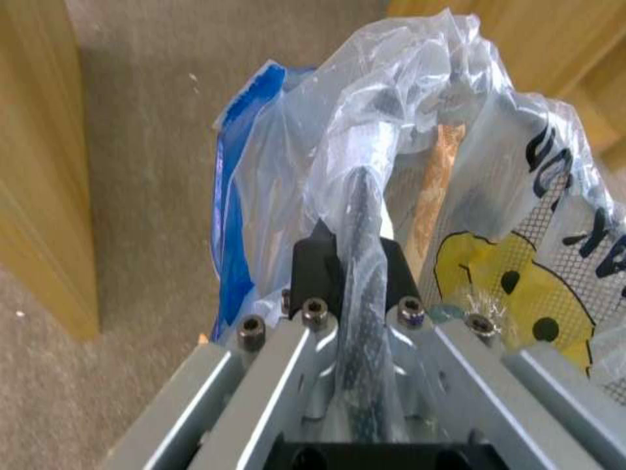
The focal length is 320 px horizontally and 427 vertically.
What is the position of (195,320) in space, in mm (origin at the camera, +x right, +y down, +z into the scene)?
(-160, 90, 445)

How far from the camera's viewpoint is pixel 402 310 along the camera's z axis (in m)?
0.093

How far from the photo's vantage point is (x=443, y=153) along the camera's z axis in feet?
0.552

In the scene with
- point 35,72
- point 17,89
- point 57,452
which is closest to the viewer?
point 17,89

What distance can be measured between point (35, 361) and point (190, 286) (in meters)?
0.186

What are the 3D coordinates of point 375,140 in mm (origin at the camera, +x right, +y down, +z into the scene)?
(24, -26, 115)

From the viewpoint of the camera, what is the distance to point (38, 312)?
0.393 meters

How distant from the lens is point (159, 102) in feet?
1.810

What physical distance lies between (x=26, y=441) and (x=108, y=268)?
166mm

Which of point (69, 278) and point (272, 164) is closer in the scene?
point (272, 164)

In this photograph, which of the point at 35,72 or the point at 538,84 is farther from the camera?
the point at 538,84

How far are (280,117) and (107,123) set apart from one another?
0.484 m

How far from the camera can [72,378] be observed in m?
0.380

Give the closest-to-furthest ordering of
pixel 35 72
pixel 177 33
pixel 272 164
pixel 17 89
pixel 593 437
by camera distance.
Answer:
pixel 593 437 → pixel 272 164 → pixel 17 89 → pixel 35 72 → pixel 177 33

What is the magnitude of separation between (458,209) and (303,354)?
0.163 m

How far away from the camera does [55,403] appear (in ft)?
1.204

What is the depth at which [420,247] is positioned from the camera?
0.187m

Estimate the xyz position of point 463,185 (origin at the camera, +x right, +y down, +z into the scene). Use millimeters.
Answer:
(96, -23, 196)

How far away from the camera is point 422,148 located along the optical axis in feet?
0.546

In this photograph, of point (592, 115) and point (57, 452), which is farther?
point (592, 115)

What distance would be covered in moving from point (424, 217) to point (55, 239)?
0.311 meters

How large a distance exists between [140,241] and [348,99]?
0.431m

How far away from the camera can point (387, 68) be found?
0.127 metres
